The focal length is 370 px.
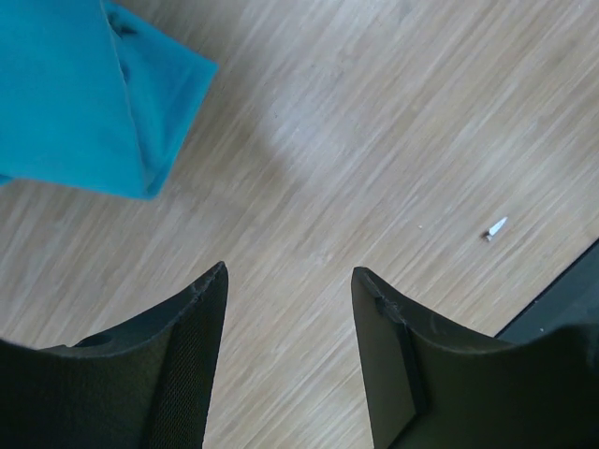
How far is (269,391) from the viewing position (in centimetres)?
27.3

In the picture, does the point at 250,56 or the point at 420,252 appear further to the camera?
the point at 420,252

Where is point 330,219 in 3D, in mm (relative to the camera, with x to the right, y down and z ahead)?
(18, -4, 216)

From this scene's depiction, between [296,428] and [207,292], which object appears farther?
[296,428]

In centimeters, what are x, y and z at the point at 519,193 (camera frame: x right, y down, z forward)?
(14.7, -2.2, 24.4)

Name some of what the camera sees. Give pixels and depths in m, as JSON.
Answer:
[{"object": "tiny white scrap", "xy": [495, 227], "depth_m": 0.254}]

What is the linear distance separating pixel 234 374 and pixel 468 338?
213 millimetres

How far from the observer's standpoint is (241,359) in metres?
0.25

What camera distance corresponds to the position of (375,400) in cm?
11.1

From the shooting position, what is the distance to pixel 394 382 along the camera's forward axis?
9.0cm

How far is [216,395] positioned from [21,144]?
0.668 feet

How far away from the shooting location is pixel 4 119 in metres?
0.12

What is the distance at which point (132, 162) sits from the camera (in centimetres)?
15.1

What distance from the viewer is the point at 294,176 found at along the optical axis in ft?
0.65

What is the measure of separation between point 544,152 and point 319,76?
160 mm

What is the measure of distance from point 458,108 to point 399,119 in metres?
0.04

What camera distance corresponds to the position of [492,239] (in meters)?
0.26

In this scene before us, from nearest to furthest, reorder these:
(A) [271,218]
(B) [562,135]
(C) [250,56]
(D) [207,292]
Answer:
(D) [207,292]
(C) [250,56]
(A) [271,218]
(B) [562,135]
